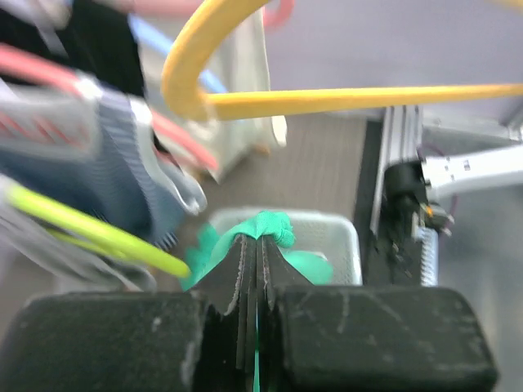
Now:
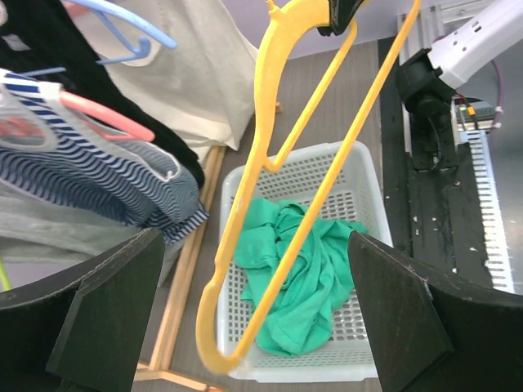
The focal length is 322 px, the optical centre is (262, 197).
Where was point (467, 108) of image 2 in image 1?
[426, 207]
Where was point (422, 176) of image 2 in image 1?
[381, 259]
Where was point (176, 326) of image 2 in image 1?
hidden
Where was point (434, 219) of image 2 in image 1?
hidden
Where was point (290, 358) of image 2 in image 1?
out of view
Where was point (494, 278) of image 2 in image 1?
hidden
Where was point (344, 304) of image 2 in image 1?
hidden
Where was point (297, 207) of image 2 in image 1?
hidden
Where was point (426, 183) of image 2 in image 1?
[382, 264]
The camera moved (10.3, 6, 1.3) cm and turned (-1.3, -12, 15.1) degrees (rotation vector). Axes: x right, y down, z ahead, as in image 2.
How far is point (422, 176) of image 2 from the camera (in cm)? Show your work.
Same point in image 1: (381, 259)
Lens distortion: small
Without the rotation = (381, 259) rotated by (1.3, 12, -15.1) degrees = (477, 212)
Shift in x = 477 - 422 = 55 px
Pixels from centre = 477 - 262 = 215 px
Depth = (focal length * move right - pixels from centre * move ahead) / shift = (322 * 10.3 - 215 * 1.3) / 55 = (3316.6 - 279.5) / 55 = 3037.1 / 55 = 55.2 cm
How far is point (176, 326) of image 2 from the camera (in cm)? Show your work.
Same point in image 1: hidden, so can't triangulate
Estimated depth ≈ 62.1 cm
